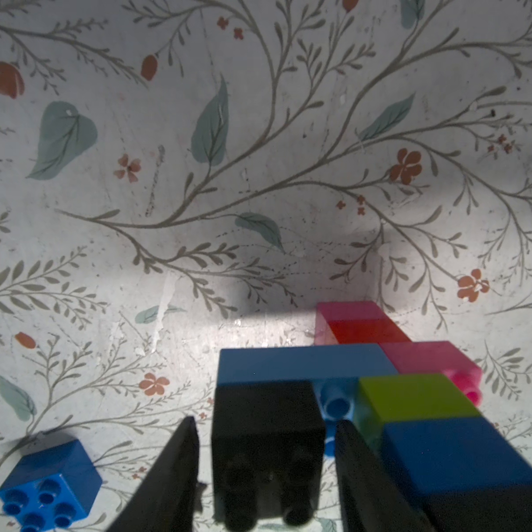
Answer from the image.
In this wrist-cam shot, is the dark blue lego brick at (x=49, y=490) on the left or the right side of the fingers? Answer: The dark blue lego brick at (x=49, y=490)? left.
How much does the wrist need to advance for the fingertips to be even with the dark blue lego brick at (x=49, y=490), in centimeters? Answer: Estimated 2.0 cm.
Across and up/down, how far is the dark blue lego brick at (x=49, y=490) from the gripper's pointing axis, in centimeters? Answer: It's 10.9 cm left and 6.7 cm down.
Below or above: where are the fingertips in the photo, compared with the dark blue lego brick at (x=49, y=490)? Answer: In the photo, the fingertips are above the dark blue lego brick at (x=49, y=490).
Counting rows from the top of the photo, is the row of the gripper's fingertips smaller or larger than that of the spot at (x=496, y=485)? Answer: The row number is smaller for the gripper's fingertips.
